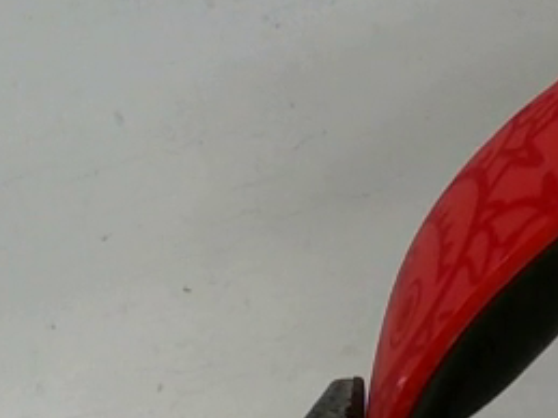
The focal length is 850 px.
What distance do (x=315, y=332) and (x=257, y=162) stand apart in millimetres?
73

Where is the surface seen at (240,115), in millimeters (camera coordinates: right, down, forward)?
(-14, -37, 357)

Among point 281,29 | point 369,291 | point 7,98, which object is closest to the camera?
point 369,291

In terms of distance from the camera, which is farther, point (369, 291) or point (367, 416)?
point (369, 291)

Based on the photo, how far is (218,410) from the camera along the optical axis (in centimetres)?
34.8

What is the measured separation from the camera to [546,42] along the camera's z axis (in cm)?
29.9

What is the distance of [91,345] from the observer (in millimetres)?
381

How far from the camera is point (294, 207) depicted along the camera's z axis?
1.118ft

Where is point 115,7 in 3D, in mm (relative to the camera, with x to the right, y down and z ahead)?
(-68, -85, 393)

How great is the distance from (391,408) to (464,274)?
0.021 m

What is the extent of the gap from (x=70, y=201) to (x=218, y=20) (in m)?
0.104

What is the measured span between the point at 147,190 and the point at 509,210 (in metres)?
0.291

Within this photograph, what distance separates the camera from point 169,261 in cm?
36.6

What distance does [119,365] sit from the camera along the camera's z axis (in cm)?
37.3

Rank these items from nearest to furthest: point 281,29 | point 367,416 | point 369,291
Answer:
1. point 367,416
2. point 369,291
3. point 281,29

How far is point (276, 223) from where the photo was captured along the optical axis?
1.128 feet

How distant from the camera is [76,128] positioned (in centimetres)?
39.6

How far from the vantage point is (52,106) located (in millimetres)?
404

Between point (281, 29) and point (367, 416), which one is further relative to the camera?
point (281, 29)

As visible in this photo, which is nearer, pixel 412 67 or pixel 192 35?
pixel 412 67

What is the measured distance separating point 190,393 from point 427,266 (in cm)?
26.2

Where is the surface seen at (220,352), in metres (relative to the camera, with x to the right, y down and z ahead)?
(-0.023, 0.059, 0.350)
